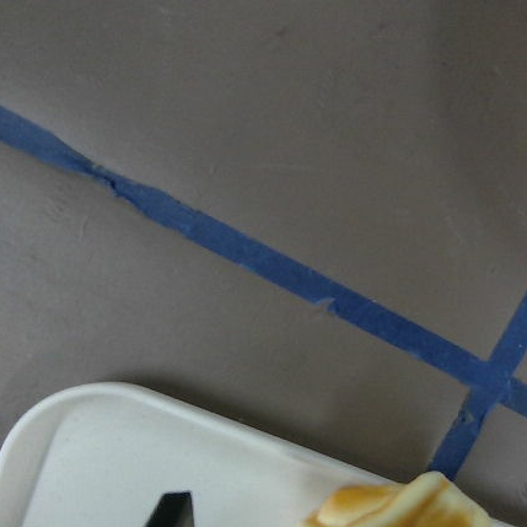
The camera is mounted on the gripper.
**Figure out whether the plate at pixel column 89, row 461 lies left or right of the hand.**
left

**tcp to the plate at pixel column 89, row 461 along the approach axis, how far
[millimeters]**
29 mm

